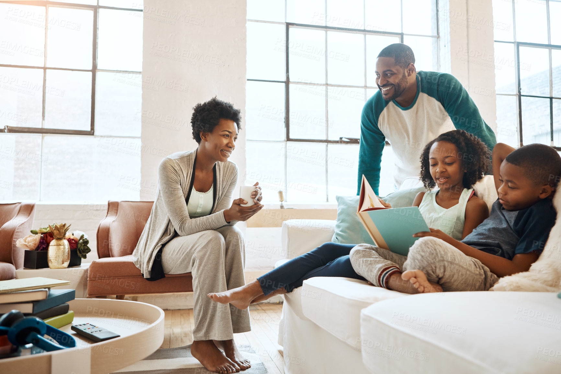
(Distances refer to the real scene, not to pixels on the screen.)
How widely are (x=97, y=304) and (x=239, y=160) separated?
2129 mm

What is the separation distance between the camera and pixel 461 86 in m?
2.06

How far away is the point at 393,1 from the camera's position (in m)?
3.92

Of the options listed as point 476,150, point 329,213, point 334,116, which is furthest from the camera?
point 334,116

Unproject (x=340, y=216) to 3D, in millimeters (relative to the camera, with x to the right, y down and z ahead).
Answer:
(308, 155, 1976)

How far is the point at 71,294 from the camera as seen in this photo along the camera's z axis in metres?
1.04

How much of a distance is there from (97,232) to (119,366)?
1767 mm

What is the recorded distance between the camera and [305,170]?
3.63 m

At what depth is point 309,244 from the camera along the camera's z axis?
2.03 metres

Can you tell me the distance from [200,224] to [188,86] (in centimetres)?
178

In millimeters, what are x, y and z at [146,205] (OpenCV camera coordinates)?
(-967, 132, 2771)

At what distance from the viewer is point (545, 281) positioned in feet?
3.34

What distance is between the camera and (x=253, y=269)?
3.26 m

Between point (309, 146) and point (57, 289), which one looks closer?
point (57, 289)

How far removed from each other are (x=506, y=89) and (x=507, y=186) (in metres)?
3.40

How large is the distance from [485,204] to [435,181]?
0.74ft

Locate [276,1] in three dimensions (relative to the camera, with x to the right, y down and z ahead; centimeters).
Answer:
(-4, -177, 364)

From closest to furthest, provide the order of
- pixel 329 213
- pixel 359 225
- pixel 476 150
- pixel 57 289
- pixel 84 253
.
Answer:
pixel 57 289 < pixel 476 150 < pixel 359 225 < pixel 84 253 < pixel 329 213

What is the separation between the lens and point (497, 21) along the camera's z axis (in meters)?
3.98

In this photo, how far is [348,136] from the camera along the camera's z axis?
12.3 feet

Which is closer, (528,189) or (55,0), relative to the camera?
(528,189)

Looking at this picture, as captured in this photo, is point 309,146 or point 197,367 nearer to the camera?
point 197,367

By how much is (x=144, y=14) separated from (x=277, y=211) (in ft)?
6.54
